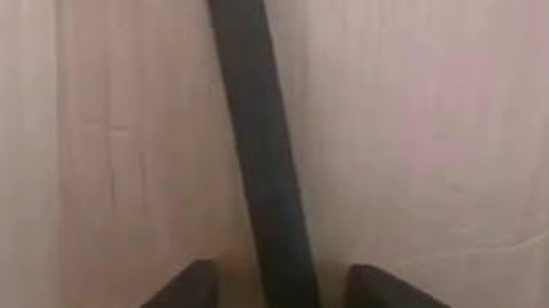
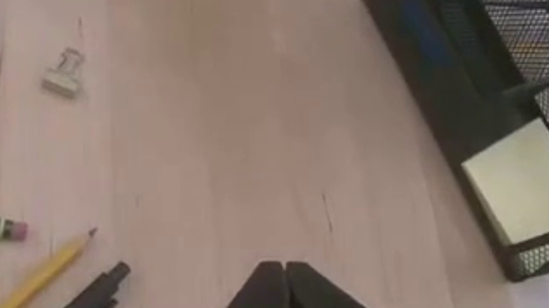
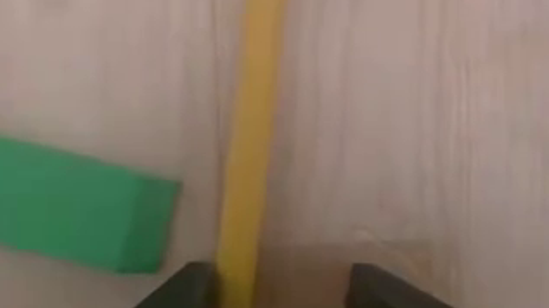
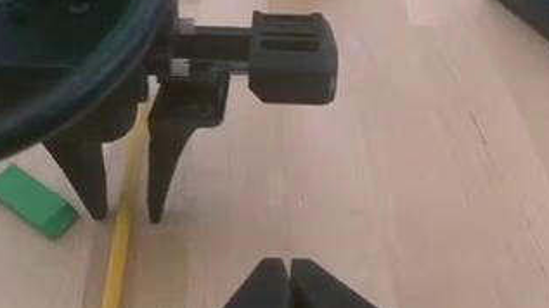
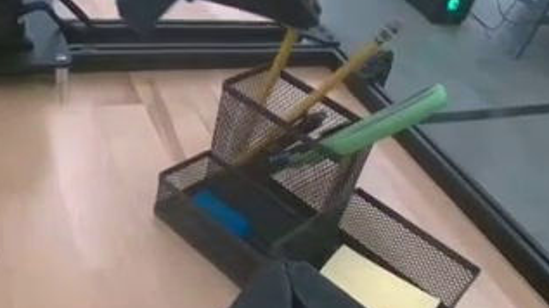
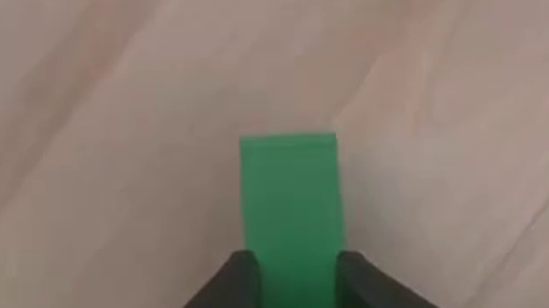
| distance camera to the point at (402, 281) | 12.0 cm |
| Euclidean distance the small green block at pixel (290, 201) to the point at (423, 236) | 3.2 cm |
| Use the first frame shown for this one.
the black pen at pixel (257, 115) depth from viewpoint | 9.6 cm |
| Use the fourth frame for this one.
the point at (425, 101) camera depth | 34.1 cm |
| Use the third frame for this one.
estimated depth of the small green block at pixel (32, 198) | 9.6 cm |
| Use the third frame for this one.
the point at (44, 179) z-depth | 9.6 cm |
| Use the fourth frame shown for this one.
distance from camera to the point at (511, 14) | 40.3 cm |
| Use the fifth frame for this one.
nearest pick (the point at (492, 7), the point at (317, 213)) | The point at (317, 213) |
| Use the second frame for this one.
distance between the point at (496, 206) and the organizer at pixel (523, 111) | 8.3 cm |
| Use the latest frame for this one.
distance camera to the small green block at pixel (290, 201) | 11.0 cm |
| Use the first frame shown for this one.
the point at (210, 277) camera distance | 9.2 cm |
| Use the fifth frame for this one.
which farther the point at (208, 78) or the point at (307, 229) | The point at (208, 78) |
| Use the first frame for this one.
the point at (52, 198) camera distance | 9.6 cm |
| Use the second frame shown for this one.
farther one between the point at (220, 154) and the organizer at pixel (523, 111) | The organizer at pixel (523, 111) |
